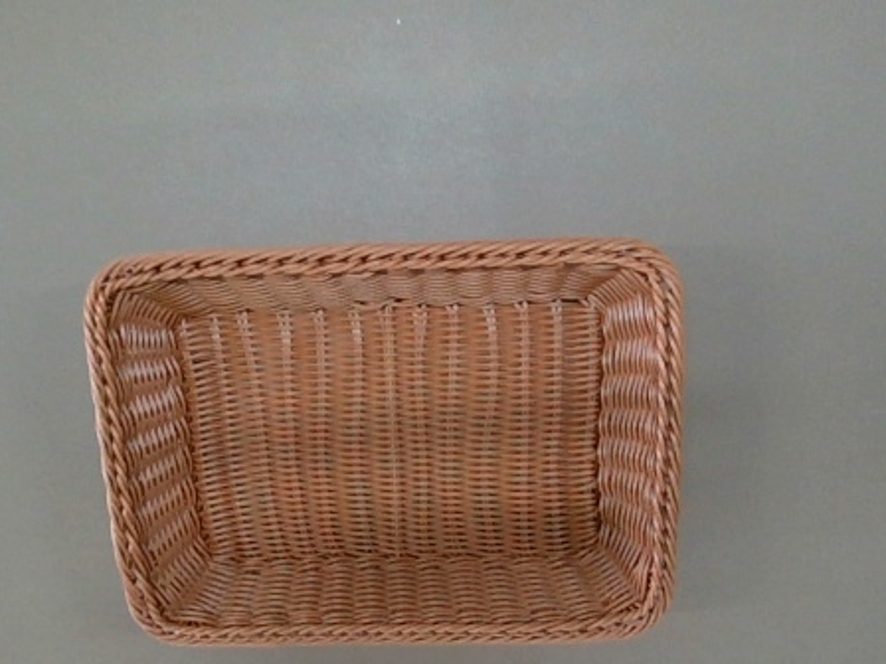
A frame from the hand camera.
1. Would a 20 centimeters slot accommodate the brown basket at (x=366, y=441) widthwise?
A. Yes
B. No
B
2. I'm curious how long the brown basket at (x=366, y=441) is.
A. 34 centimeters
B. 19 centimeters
A
